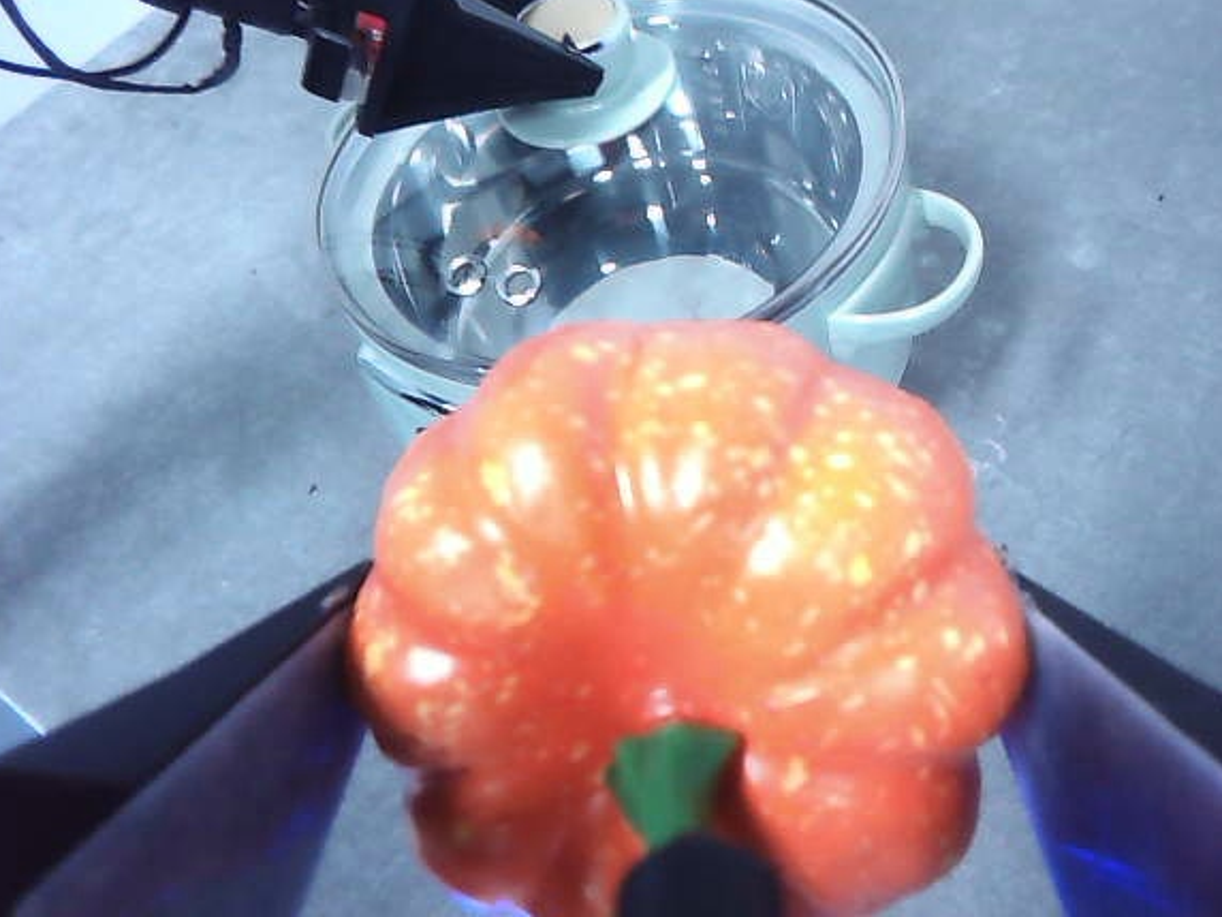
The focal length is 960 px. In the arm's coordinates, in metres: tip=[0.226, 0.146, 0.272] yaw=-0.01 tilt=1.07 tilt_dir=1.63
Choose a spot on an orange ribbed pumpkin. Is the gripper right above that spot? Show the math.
Orange ribbed pumpkin: at (688, 599)
Going straight down, the gripper lands at: (682, 587)
Error right in the image ≈ 0.006 m
Error up in the image ≈ -0.023 m
Image right, in the arm's axes = (cos(yaw), sin(yaw)) = (cos(-0.01), sin(-0.01)) = (1.000, -0.010)
Image up, in the arm's axes = (-sin(yaw), cos(yaw)) = (0.010, 1.000)
Move = error right × image right + error up × image up = 0.006 × (1.000, -0.010) + (-0.023) × (0.010, 1.000) = (0.006, -0.023) m
Target = tip + move = (0.226, 0.146) + (0.006, -0.023) = (0.232, 0.123) m
Length of the move = √(0.006² + (-0.023)²) = 0.024 m
Lined up (within 0.02 m)? 0.024 ≥ 0.02, so no
